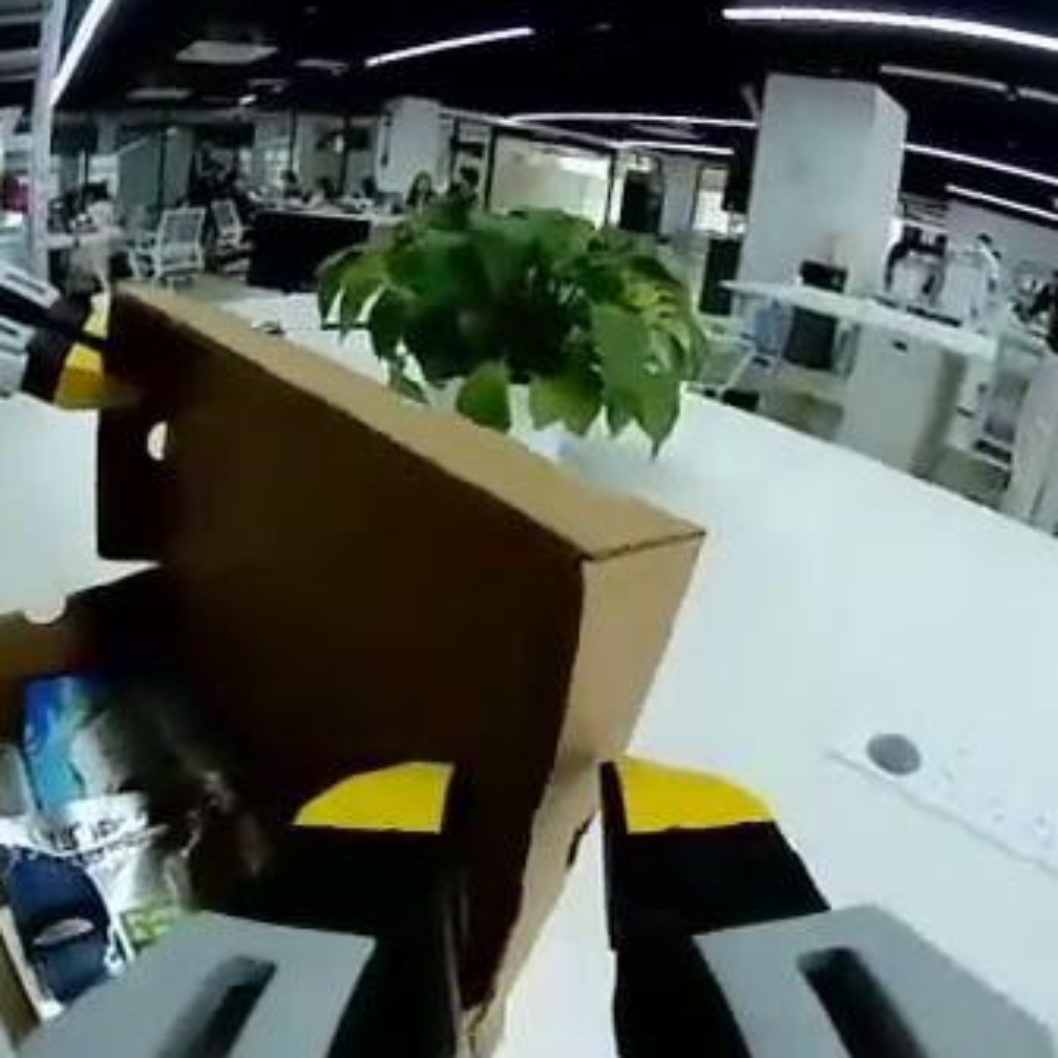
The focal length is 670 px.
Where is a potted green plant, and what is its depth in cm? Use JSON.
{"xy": [540, 316], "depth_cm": 55.2}
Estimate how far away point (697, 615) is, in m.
0.510
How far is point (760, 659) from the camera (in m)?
0.463
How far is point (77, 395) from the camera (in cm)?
26.0
